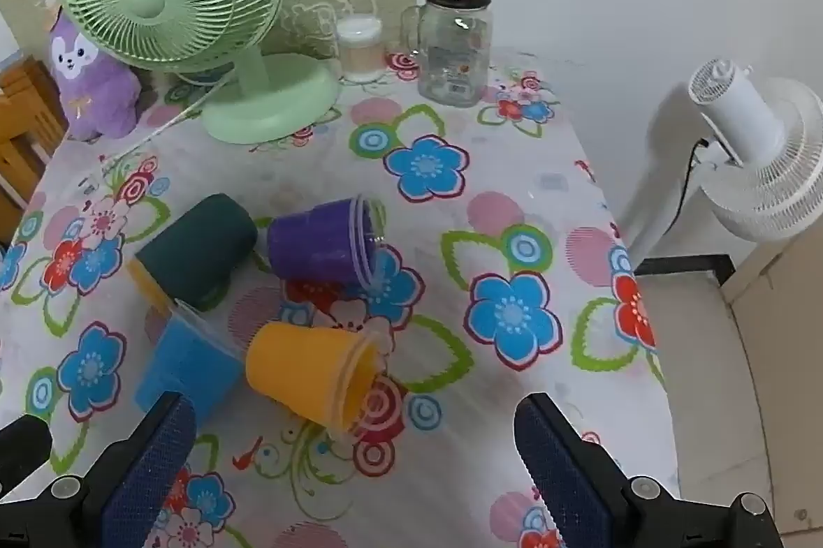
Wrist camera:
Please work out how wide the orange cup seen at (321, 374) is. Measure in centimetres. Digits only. 5.7
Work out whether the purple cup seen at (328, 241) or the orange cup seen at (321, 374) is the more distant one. purple cup
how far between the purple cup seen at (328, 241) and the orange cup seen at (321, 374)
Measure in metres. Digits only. 0.101
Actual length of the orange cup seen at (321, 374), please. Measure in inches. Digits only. 3.4
